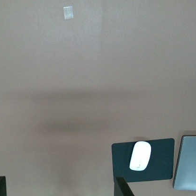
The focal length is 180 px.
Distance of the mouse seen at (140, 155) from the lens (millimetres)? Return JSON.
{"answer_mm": 602}
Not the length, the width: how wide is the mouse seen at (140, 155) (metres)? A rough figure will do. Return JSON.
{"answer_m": 0.06}
